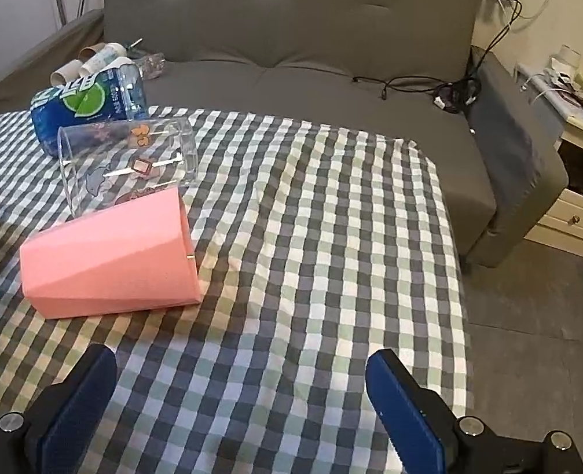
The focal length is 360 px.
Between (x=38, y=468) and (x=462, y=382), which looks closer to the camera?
(x=38, y=468)

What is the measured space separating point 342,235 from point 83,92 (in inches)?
9.86

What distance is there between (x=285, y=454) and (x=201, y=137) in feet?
0.88

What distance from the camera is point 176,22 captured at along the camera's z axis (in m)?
0.90

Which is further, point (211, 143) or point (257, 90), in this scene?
point (257, 90)

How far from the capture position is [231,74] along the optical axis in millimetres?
892

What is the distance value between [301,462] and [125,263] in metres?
0.13

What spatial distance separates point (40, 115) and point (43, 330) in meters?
0.20

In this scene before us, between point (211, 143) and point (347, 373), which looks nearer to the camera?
point (347, 373)

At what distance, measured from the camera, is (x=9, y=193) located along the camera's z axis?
251 millimetres

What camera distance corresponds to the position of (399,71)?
90.3 cm

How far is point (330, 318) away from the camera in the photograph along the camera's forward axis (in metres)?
0.20

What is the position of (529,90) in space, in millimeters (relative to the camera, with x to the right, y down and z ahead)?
(729, -437, 830)

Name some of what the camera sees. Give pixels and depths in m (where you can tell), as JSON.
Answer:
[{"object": "blue bottle", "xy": [90, 105], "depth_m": 0.263}, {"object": "pink cup", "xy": [116, 264], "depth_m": 0.153}, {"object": "grey sofa", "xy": [301, 15], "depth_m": 0.856}, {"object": "clear glass", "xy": [127, 165]}]

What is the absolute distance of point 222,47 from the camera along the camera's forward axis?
3.089 ft

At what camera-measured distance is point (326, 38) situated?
0.89 meters

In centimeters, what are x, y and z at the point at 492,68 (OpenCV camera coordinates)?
(55.5, -45.1, 77.3)

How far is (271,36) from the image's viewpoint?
907 mm
